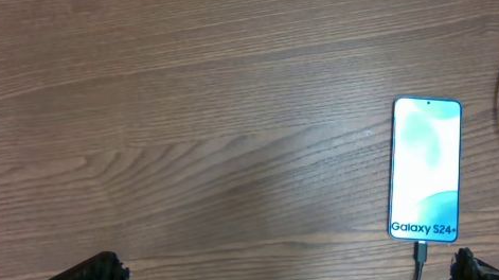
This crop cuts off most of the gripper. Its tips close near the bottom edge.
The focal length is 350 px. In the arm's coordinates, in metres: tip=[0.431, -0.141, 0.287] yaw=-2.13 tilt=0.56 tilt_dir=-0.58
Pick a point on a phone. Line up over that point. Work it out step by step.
Phone: at (428, 117)
Spot straight below the gripper: (286, 208)
Offset right in the image ≈ 0.159 m
Offset up in the image ≈ 0.103 m
Image right, in the arm's axes = (cos(yaw), sin(yaw)) = (cos(-2.13), sin(-2.13)) = (-0.531, -0.848)
Image up, in the arm's axes = (-sin(yaw), cos(yaw)) = (0.848, -0.531)
Move = offset right × image right + offset up × image up = 0.159 × (-0.531, -0.848) + 0.103 × (0.848, -0.531) = (0.003, -0.190) m
Target = tip + move = (0.431, -0.141) + (0.003, -0.190) = (0.434, -0.331) m
Length of the move = √(0.003² + (-0.190)²) = 0.190 m
Lined up before the move (within 0.02 m)? 0.190 ≥ 0.02, so no
